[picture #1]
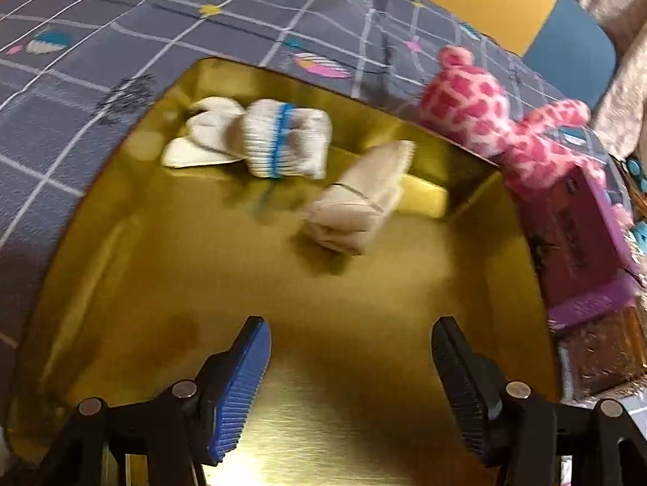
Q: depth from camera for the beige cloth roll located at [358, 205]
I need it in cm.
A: 22.5 cm.
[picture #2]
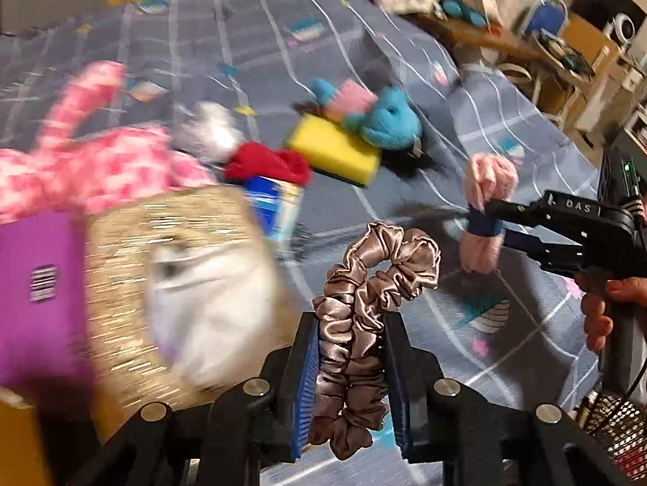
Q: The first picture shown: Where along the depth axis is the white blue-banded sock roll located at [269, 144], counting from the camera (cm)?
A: Estimated at 20.3 cm.
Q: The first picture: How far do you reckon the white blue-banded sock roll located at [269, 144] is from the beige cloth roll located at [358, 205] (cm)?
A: It comes to 7.0 cm.
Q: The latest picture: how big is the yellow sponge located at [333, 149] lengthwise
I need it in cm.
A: 10.6 cm, roughly.
